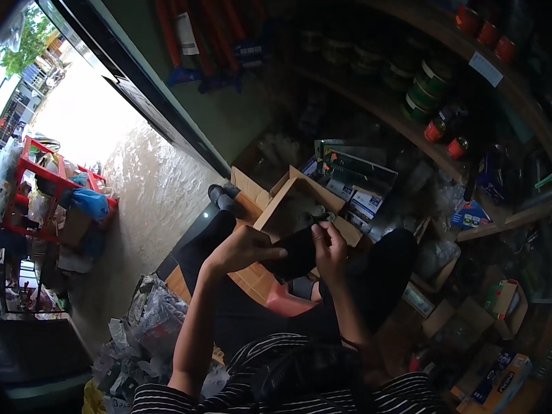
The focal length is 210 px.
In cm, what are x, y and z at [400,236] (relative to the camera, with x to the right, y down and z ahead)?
(36.7, 8.6, 54.2)

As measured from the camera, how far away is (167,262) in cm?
110.4

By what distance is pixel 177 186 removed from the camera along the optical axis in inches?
50.79

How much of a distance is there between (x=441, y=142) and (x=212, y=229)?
98.5 centimetres

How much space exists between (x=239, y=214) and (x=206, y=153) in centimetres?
34.5

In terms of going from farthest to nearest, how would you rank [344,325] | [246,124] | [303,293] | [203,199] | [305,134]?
[203,199] → [305,134] → [246,124] → [303,293] → [344,325]

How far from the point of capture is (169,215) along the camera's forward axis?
48.39 inches

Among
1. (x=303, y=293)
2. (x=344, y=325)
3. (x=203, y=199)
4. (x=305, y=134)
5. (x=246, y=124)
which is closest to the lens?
(x=344, y=325)

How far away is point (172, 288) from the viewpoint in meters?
1.052

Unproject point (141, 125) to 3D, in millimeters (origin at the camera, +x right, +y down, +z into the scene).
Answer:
(-1206, -735, 1521)

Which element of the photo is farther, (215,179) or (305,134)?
(215,179)

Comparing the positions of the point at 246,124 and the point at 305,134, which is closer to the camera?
the point at 246,124

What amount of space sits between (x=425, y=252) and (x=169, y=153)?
167.7cm

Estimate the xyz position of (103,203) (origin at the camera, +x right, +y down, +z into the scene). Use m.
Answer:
(-1.123, -0.029, 1.044)

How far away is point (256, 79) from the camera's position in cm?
60.6

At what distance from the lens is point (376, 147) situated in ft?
2.598

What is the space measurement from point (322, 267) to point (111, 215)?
1.599 metres

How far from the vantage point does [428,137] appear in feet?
1.636

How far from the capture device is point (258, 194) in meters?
0.935

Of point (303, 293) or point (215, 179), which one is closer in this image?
point (303, 293)

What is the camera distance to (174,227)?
119.3cm

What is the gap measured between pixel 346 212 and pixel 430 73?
1.987 ft

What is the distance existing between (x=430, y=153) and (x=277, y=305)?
2.180 ft
